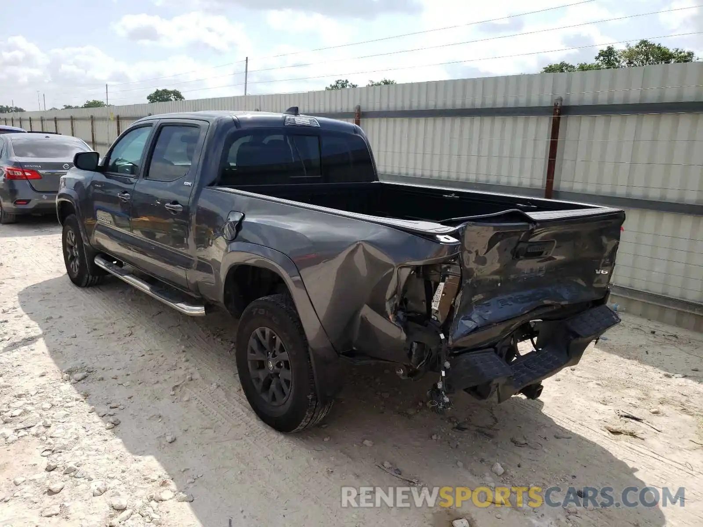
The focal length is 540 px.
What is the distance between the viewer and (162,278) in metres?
4.59

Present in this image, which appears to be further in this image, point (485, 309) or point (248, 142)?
point (248, 142)

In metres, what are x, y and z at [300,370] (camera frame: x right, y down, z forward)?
(-0.30, 0.63, 3.14)

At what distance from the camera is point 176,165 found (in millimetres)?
4340

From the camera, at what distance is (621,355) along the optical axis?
503cm

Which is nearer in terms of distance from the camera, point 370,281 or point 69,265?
point 370,281

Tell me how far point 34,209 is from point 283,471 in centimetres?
851

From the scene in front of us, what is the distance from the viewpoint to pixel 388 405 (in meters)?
3.87

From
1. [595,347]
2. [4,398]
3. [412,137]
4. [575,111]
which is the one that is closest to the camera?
[4,398]

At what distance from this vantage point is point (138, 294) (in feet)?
20.2

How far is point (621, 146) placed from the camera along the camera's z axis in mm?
6055

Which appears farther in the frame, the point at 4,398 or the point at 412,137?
the point at 412,137

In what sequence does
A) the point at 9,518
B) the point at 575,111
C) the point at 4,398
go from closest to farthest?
the point at 9,518 → the point at 4,398 → the point at 575,111

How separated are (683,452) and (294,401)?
8.23 feet

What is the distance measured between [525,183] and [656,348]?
2665 mm

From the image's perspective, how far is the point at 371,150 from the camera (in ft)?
16.6

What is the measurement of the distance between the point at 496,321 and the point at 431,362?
1.38ft

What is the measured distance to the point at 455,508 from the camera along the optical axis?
2.84 metres

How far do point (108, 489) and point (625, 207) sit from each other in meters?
5.74

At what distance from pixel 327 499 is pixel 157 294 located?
96.3 inches

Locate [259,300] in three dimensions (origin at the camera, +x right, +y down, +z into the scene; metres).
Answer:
(-0.59, 0.24, 3.47)

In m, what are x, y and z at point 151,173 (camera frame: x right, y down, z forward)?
(-1.71, -0.77, 4.61)

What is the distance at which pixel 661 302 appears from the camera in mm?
5895
